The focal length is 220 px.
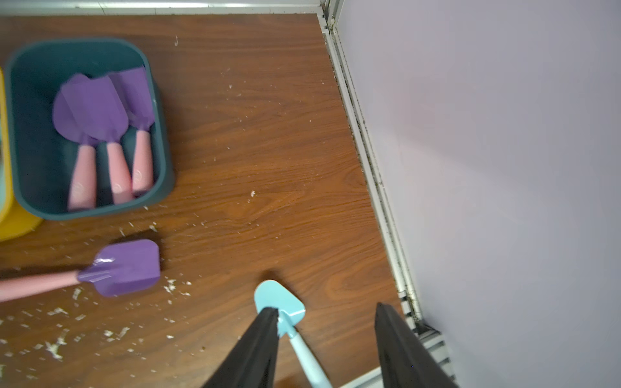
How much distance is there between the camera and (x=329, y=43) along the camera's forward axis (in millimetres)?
532

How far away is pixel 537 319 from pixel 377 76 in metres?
0.430

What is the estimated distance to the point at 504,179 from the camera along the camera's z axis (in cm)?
26.5

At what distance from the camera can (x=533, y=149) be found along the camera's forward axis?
0.760ft

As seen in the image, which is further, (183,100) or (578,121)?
(183,100)

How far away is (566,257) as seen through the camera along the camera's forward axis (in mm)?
224

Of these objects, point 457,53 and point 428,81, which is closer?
point 457,53

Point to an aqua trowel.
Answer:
(279, 302)

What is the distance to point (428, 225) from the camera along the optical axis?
0.396 meters

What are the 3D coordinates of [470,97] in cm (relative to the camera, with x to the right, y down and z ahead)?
(19.4, -11.8, 28.1)

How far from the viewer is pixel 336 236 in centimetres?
43.1

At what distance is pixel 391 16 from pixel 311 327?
52.0cm

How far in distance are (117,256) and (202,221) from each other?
0.394ft

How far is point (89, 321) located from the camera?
1.028ft

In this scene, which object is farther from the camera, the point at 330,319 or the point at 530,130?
the point at 330,319

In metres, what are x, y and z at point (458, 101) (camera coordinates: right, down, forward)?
(0.188, -0.119, 0.297)

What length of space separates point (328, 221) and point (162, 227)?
0.289m

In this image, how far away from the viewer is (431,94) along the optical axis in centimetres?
33.3
